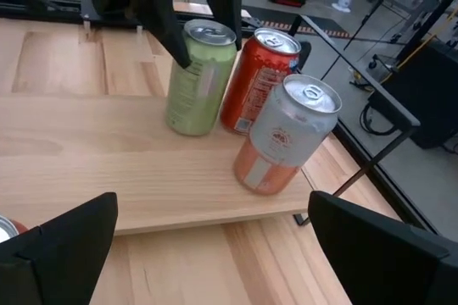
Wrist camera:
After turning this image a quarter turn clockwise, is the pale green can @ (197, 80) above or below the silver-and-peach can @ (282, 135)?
above
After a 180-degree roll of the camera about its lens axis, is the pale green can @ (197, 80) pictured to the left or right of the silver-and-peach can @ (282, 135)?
right
